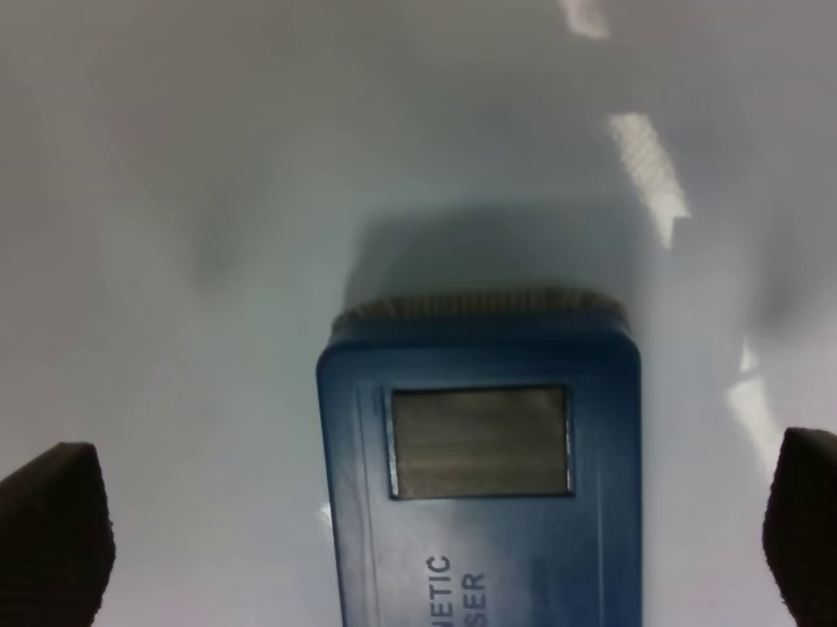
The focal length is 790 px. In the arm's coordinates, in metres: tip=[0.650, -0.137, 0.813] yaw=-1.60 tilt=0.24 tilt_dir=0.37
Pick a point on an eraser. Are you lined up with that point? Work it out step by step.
Eraser: pixel (483, 457)
Spot straight below the gripper: (442, 462)
Gap right in the picture ≈ 0.007 m
Gap up in the picture ≈ 0.001 m
Picture right, in the arm's axes = (cos(yaw), sin(yaw)) = (cos(-1.60), sin(-1.60)) = (-0.029, -1.000)
Picture up, in the arm's axes = (-sin(yaw), cos(yaw)) = (1.000, -0.029)
Move = gap right × picture right + gap up × picture up = 0.007 × (-0.029, -1.000) + 0.001 × (1.000, -0.029) = (0.001, -0.007) m
Goal = tip + move = (0.650, -0.137) + (0.001, -0.007) = (0.651, -0.144) m
Distance to move = √(0.001² + (-0.007)²) = 0.007 m
Lined up (within 0.02 m)? 0.007 < 0.02, so yes
